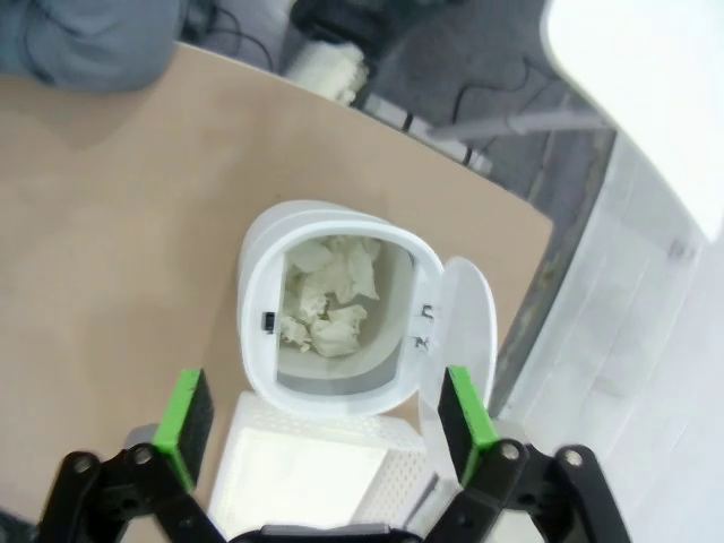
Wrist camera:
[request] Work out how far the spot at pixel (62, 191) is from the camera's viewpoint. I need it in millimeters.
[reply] 280
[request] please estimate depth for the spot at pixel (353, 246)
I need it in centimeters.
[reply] 34.2
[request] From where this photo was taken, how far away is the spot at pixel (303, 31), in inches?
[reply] 40.2
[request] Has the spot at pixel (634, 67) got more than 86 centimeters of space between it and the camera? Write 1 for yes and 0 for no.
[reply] 0
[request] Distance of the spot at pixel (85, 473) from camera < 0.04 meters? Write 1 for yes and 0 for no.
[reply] 0
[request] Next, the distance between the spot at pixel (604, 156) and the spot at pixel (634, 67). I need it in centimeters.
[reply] 131.9
